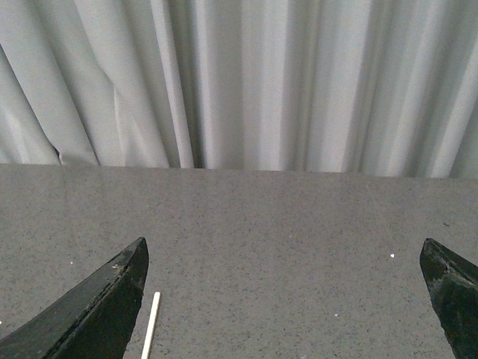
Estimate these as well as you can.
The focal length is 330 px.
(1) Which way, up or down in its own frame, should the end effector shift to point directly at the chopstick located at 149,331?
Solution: down
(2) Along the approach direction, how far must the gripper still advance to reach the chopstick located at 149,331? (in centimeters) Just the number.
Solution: 16.0
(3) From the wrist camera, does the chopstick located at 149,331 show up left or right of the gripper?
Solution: left
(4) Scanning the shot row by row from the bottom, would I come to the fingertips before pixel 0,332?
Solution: no
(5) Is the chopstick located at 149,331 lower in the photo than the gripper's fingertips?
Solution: yes
